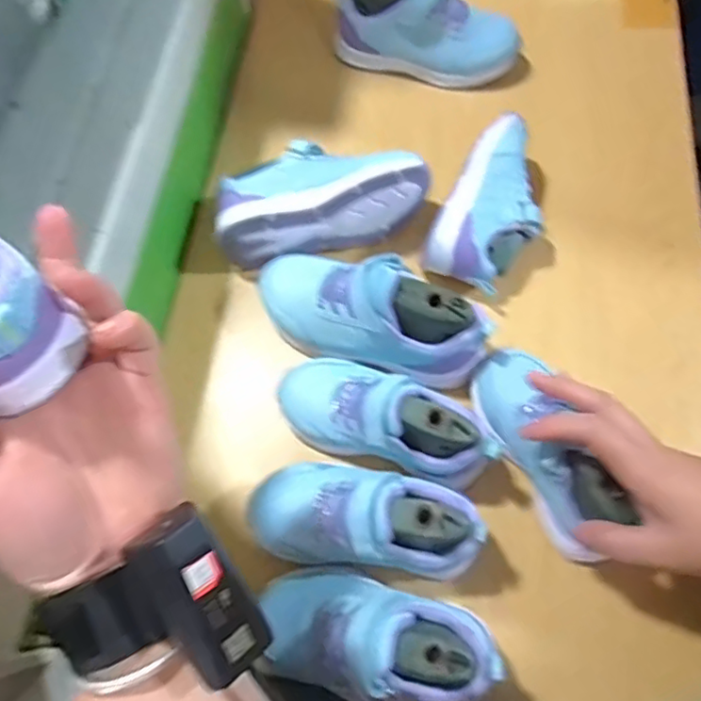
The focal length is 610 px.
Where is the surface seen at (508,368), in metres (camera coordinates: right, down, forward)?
(0.122, 0.014, 0.469)

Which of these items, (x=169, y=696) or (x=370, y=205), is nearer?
(x=169, y=696)

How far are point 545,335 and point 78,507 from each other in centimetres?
38.8

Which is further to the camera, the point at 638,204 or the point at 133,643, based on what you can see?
the point at 638,204

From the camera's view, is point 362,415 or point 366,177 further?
point 366,177

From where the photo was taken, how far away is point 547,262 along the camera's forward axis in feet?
1.822

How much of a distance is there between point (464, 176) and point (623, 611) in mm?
354

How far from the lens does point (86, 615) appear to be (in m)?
0.263

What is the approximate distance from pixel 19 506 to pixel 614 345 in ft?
1.462

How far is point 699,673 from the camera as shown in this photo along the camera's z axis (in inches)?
15.96

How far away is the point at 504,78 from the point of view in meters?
0.631

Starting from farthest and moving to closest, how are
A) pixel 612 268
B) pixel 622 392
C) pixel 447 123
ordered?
pixel 447 123 → pixel 612 268 → pixel 622 392

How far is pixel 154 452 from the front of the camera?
0.916 feet

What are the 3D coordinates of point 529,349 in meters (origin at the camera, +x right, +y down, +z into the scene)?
(0.154, -0.002, 0.519)

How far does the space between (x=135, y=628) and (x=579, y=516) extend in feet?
0.954

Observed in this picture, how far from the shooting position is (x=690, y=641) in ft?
1.376

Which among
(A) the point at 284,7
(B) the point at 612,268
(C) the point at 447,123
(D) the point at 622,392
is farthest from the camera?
(A) the point at 284,7

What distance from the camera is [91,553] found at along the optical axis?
0.871ft

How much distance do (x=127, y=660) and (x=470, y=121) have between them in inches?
21.07

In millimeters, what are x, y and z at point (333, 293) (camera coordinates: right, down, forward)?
(-13, -45, 480)

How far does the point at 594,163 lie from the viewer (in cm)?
58.0

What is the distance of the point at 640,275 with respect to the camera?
539 millimetres
